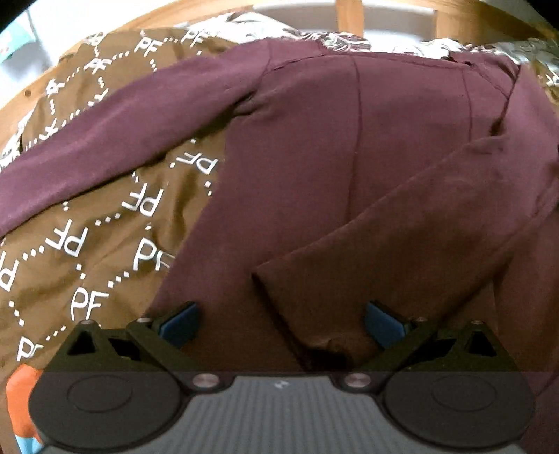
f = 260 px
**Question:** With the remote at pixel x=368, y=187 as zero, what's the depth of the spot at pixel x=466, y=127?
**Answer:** can't see any remote

